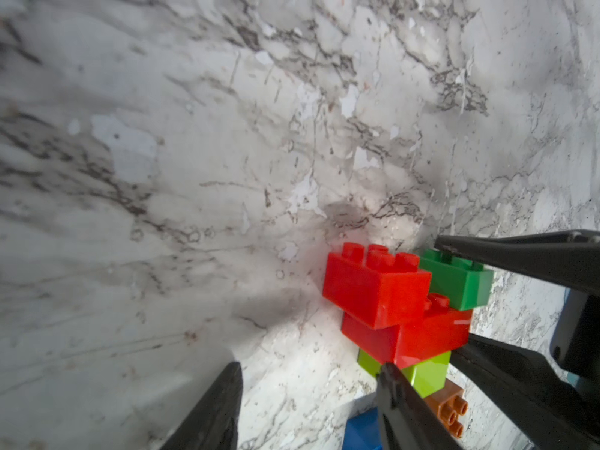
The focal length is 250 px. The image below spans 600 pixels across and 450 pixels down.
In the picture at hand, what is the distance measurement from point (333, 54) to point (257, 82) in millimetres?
35

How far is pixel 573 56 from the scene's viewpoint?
0.792 ft

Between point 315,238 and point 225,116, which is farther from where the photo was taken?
point 315,238

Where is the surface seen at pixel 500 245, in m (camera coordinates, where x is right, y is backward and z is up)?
(0.084, -0.102, -0.008)

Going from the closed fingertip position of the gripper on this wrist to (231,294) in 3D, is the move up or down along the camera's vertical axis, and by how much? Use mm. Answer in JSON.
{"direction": "up", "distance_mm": 28}

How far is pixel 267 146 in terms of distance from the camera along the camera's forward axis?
0.09 metres

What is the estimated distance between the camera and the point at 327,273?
11.1 centimetres

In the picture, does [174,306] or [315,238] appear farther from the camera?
[315,238]

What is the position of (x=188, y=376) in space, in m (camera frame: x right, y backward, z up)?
(-0.039, -0.088, -0.049)

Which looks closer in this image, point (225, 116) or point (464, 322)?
point (225, 116)

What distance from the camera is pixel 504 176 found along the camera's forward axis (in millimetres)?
198

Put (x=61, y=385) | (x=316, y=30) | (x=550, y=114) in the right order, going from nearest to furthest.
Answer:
(x=61, y=385) < (x=316, y=30) < (x=550, y=114)

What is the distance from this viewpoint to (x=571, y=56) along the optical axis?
0.783 feet

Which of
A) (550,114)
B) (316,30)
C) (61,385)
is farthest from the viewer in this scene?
(550,114)

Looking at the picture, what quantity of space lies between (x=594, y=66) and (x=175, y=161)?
1.508ft

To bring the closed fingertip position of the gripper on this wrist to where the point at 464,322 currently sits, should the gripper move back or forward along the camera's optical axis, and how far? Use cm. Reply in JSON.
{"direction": "forward", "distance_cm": 2.1}

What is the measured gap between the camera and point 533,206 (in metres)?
0.24

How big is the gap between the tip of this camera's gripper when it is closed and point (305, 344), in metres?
0.02

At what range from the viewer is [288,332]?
108mm

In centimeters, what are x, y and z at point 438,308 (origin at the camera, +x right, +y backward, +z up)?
(6.1, -10.8, -3.4)

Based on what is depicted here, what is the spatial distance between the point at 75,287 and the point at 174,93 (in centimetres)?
5.7

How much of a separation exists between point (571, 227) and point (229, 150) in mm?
475

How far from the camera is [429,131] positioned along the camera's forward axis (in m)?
0.14

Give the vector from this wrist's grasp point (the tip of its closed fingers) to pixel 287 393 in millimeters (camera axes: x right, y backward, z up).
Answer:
(-9, -18, -18)

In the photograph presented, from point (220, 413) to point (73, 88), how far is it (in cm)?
8.9

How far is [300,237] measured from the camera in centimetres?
10.4
